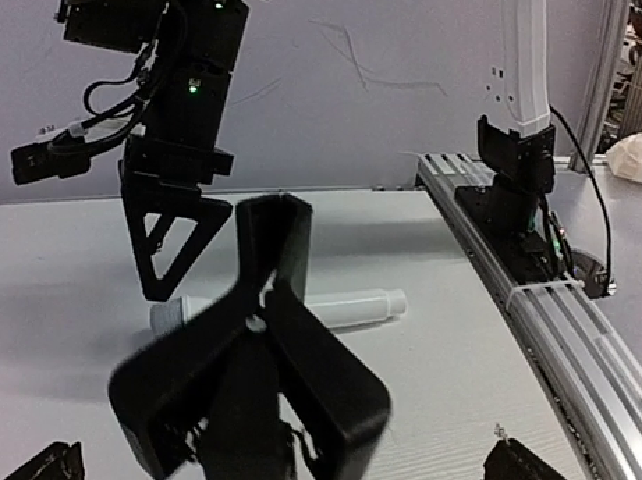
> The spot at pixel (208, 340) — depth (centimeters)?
9.1 centimeters
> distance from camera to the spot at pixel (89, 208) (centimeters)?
59.4 centimeters
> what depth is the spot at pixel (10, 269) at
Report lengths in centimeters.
47.3 centimeters
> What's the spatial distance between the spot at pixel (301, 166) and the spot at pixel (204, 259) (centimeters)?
23.4 centimeters
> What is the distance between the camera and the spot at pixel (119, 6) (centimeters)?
24.7 centimeters
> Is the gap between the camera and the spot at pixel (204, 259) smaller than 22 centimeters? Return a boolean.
false
